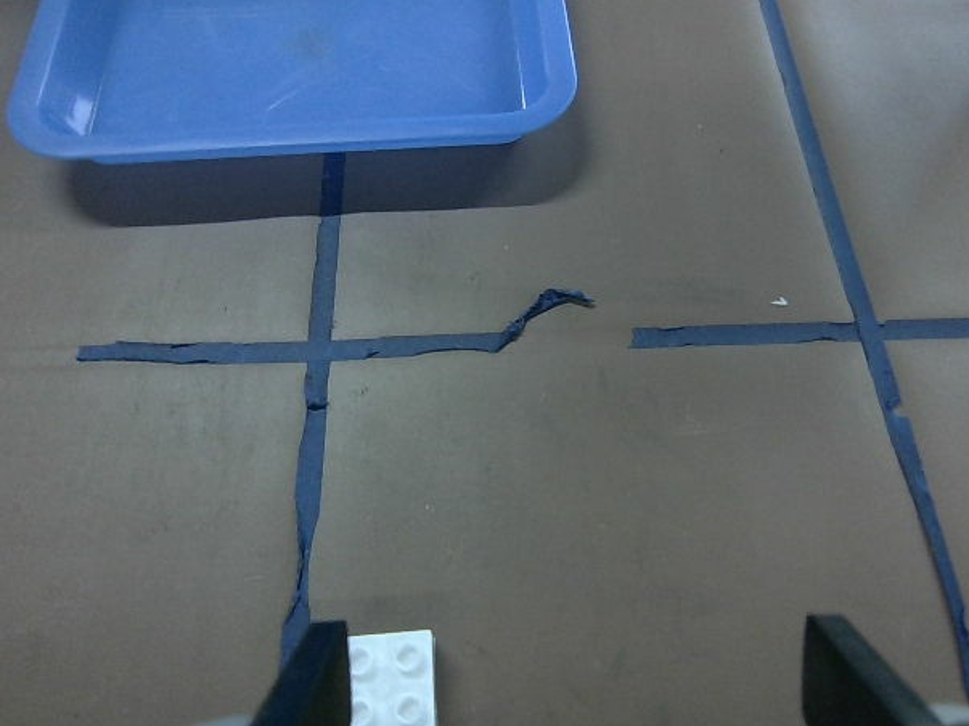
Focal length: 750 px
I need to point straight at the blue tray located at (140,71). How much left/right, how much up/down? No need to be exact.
0.21 m left; 0.19 m up.

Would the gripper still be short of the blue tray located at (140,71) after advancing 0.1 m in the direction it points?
Yep.

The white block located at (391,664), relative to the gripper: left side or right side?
Left.

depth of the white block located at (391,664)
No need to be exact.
0.24 m.

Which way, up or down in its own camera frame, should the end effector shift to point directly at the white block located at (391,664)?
Down.

